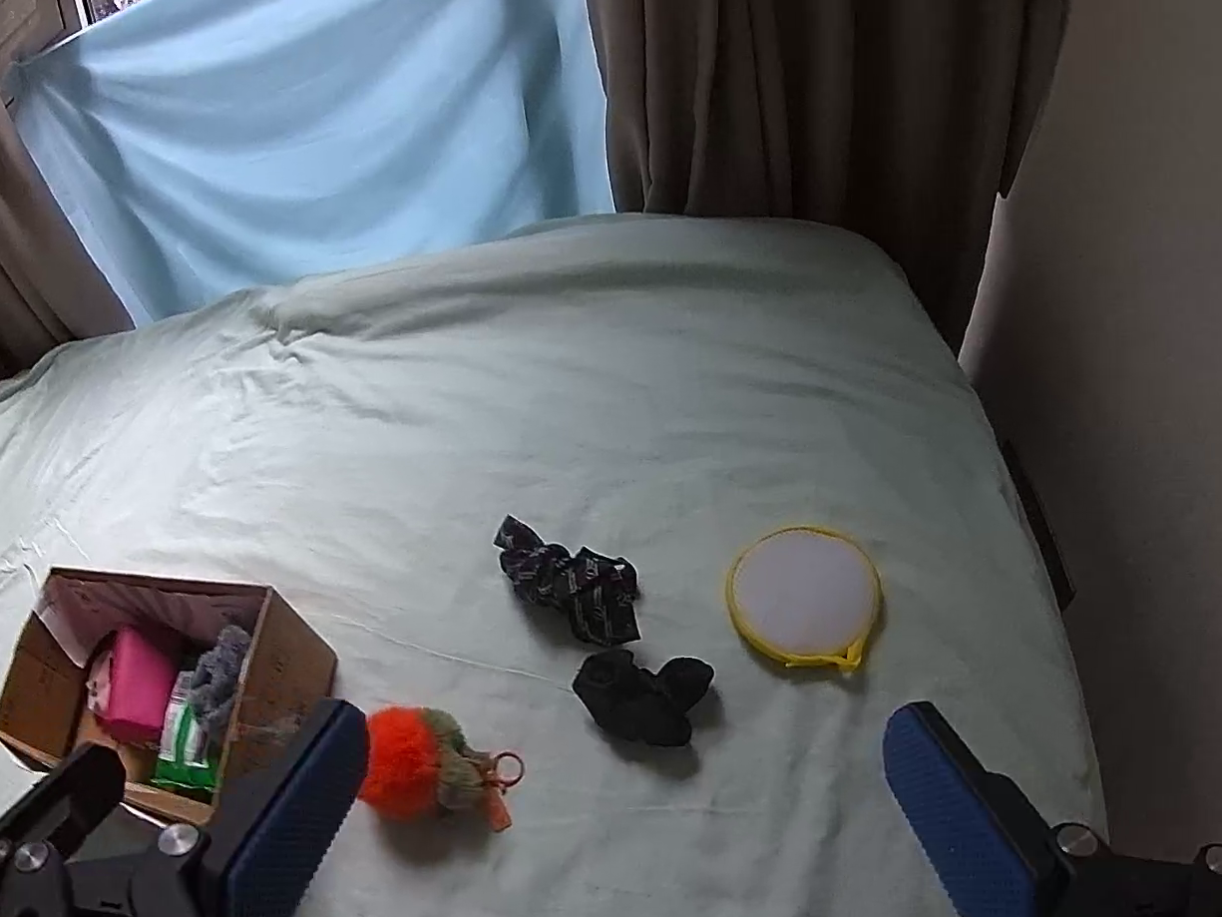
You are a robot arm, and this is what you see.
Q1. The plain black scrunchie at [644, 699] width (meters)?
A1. around 0.047 meters

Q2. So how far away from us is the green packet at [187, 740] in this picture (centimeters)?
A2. around 33.9 centimeters

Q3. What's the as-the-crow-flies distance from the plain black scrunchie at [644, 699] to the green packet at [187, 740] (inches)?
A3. around 13.0 inches

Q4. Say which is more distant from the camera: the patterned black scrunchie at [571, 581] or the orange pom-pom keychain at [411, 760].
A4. the patterned black scrunchie

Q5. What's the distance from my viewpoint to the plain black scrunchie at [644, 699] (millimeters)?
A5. around 349 millimeters

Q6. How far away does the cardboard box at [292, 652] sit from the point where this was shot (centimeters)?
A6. around 35.6 centimeters

